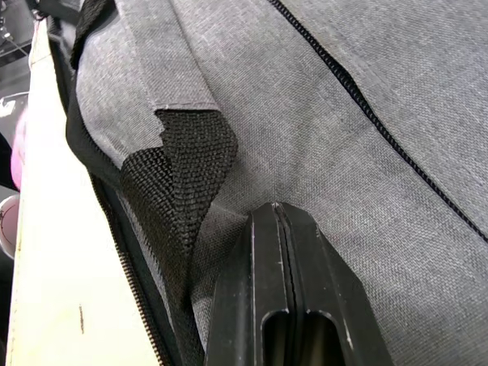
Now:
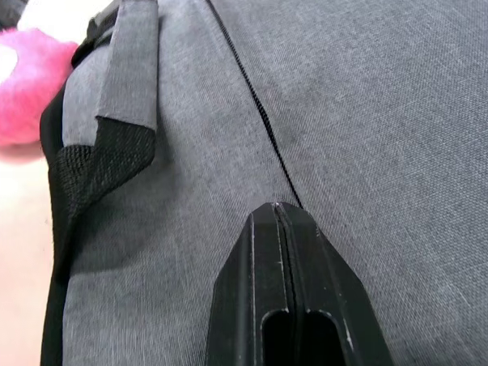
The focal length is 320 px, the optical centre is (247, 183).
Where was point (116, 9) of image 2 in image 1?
out of view
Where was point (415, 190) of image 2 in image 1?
out of view
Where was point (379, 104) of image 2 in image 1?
out of view
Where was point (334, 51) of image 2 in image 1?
out of view
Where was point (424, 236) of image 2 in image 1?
out of view
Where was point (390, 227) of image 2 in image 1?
out of view
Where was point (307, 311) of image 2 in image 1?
on the gripper
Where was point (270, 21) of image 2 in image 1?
out of view
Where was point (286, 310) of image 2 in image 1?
on the gripper
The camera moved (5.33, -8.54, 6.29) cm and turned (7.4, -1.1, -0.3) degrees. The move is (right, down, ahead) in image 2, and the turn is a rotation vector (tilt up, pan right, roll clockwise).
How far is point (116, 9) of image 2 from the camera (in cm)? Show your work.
Match in image 1: out of view, so can't triangulate
Depth: about 17.0 cm
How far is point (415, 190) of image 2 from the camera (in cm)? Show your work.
Match in image 1: out of view, so can't triangulate
Depth: about 8.9 cm
